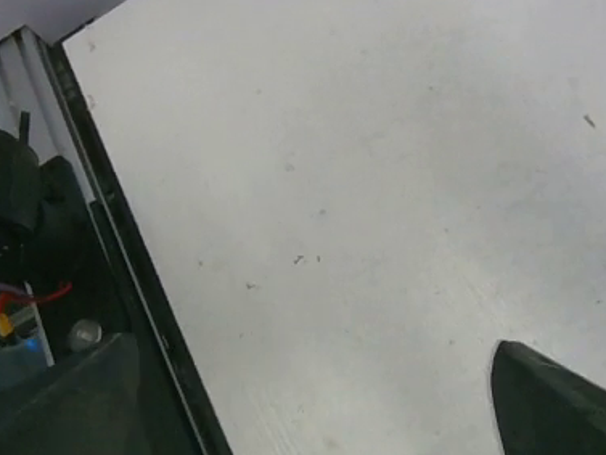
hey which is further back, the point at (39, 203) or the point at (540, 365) the point at (39, 203)
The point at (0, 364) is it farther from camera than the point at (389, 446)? yes
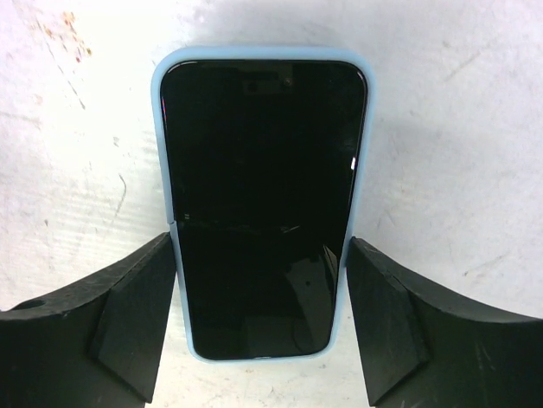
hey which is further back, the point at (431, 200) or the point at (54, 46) the point at (431, 200)
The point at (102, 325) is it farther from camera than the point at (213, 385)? no
